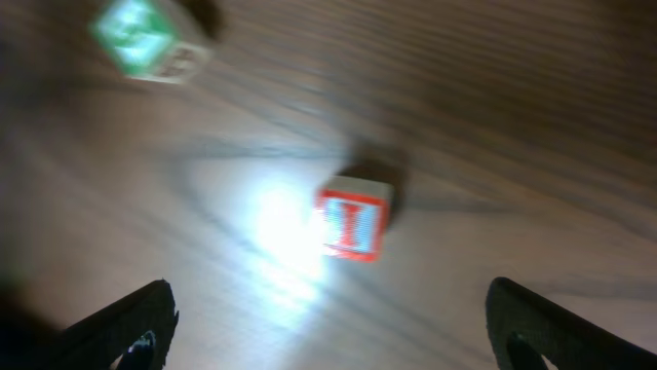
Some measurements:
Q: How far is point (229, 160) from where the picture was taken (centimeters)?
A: 18.4 centimeters
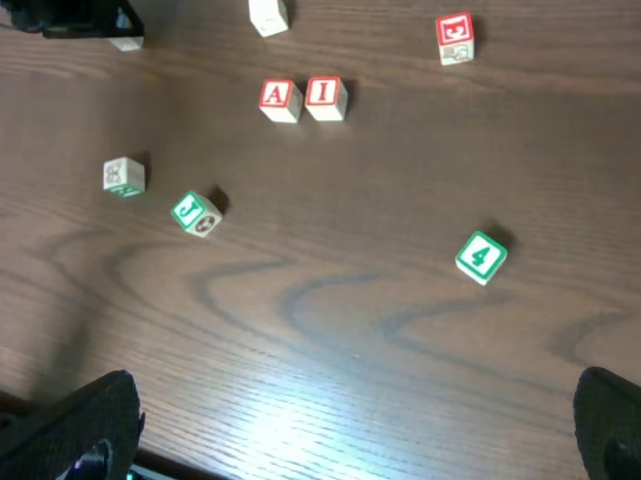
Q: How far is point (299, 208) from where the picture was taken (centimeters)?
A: 43.3 centimeters
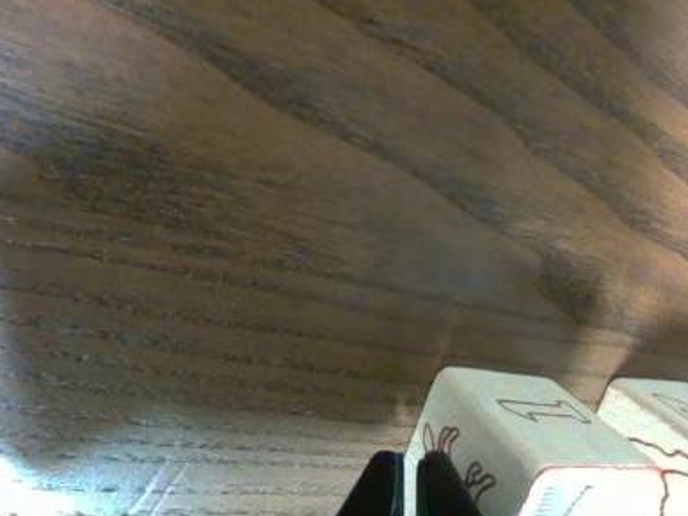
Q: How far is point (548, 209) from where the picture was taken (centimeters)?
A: 10.2 centimeters
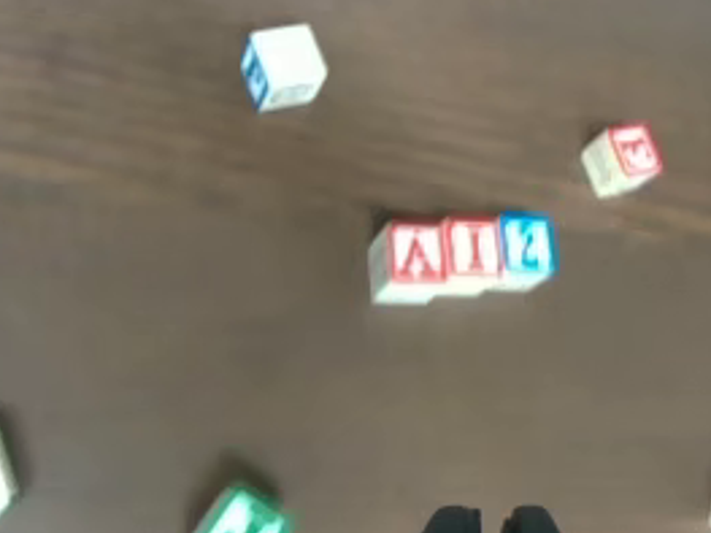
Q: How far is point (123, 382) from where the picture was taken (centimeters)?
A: 39.3 centimeters
